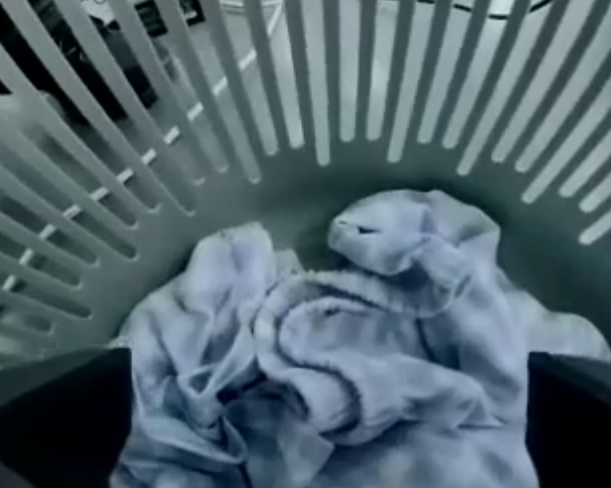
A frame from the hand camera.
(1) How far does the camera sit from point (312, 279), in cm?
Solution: 14.7 cm
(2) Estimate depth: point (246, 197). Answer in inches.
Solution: 6.4 in
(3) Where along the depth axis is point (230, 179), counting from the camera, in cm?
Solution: 14.8 cm
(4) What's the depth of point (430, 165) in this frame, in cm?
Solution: 15.8 cm
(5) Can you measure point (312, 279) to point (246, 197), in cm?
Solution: 5.8 cm
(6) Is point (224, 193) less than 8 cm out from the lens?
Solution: No
